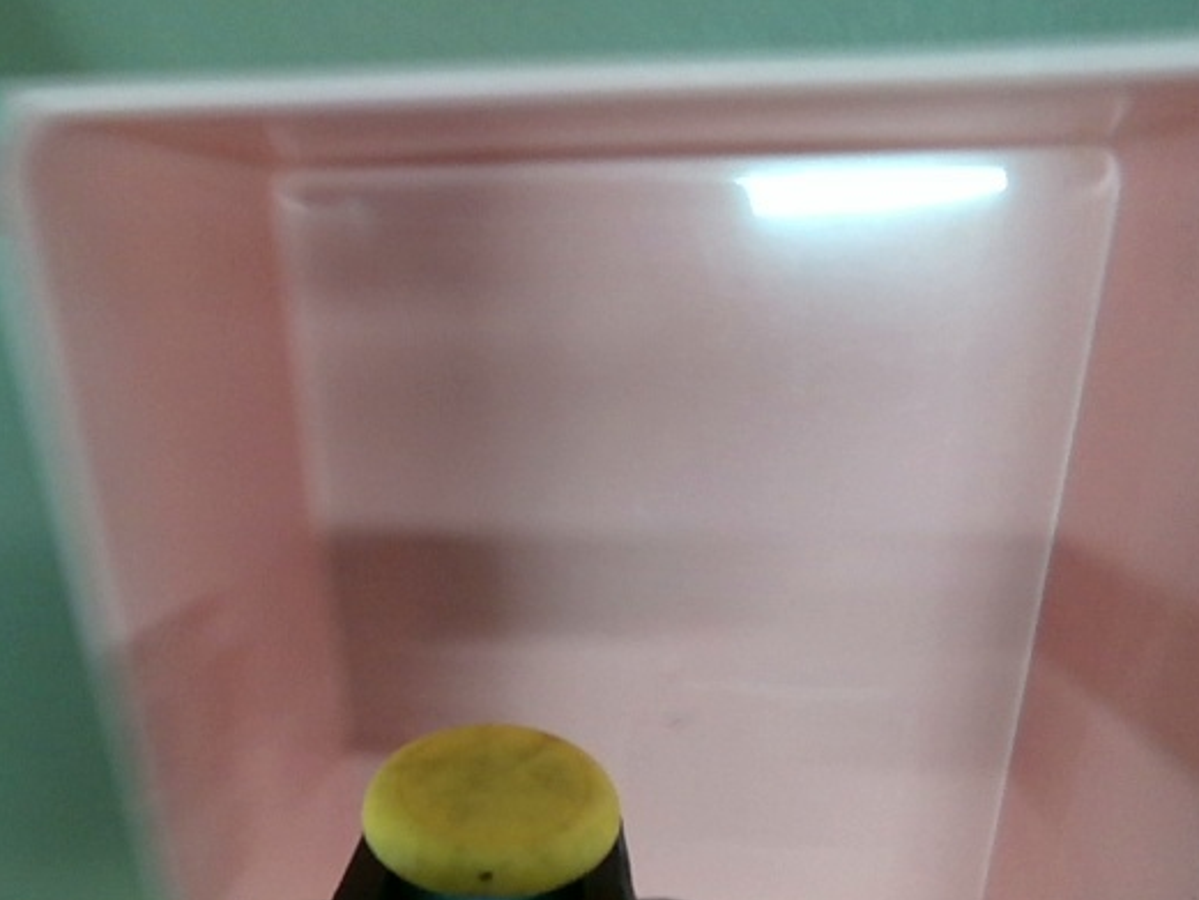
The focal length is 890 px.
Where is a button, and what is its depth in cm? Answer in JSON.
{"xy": [491, 811], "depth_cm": 13.3}
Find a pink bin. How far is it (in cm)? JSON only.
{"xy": [192, 555], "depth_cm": 21.9}
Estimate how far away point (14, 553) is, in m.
0.294
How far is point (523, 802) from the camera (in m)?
0.135
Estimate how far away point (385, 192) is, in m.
0.237
